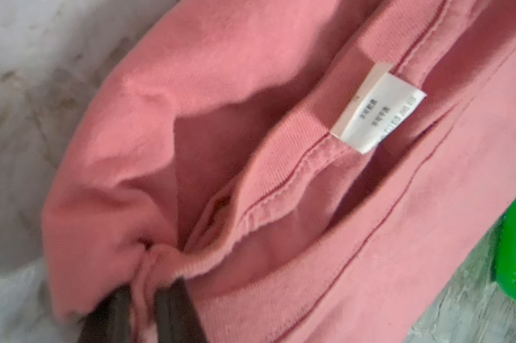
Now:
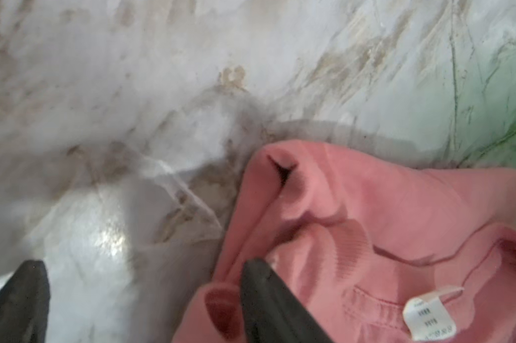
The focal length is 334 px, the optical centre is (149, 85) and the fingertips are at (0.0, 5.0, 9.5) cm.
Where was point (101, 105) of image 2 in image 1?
[40, 24]
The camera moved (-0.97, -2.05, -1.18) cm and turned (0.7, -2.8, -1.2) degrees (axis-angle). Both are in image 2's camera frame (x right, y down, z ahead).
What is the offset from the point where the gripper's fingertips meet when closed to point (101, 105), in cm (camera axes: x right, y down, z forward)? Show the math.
In image 1: (40, 24)
Lens distortion: small
With the camera's turn undone = (40, 24) rotated by (-0.7, 2.8, 1.2) degrees = (59, 27)
Parallax in y = 27 − 105 = -78 px
Pixels from centre = 27 − 85 = -58 px
Depth = (focal length × move down − pixels from centre × move ahead) / parallax = (334 × (-2.05) − (-58) × (-1.18)) / (-78) = (-684.7 − 68.44) / (-78) = -753.14 / (-78) = 9.7 cm
Right of the camera = (x − centre x) × depth / focal length = (101 − 149) × 9.7 / 334 = -1.4 cm
Down from the camera = (y − centre y) × depth / focal length = (105 − 85) × 9.7 / 334 = 0.6 cm
From the fingertips = (right, down, depth) − fingertips = (-1.4, 0.6, 9.7) − (0.0, 5.0, 9.5) = (-1.4, -4.4, 0.2) cm
Would the fingertips close on that exact spot? no
